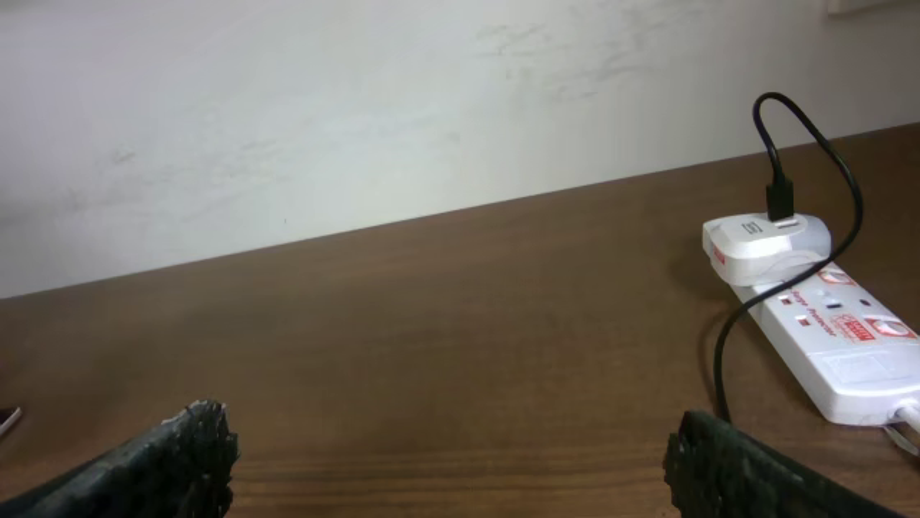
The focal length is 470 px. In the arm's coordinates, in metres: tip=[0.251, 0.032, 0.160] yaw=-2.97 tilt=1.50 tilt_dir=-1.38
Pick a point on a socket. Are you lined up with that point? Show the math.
Socket: at (841, 331)
Spot straight below the gripper: below the image
Gap right in the image ≈ 0.197 m
Gap up in the image ≈ 0.156 m
Image right, in the arm's axes = (cos(yaw), sin(yaw)) = (cos(-2.97), sin(-2.97)) = (-0.985, -0.171)
Image up, in the arm's axes = (-sin(yaw), cos(yaw)) = (0.171, -0.985)
Move = gap right × image right + gap up × image up = 0.197 × (-0.985, -0.171) + 0.156 × (0.171, -0.985) = (-0.167, -0.187) m
New position = tip + move = (0.251, 0.032) + (-0.167, -0.187) = (0.084, -0.155) m
Distance to move = √((-0.167)² + (-0.187)²) = 0.251 m
Lined up (within 0.02 m)? 0.251 ≥ 0.02, so no
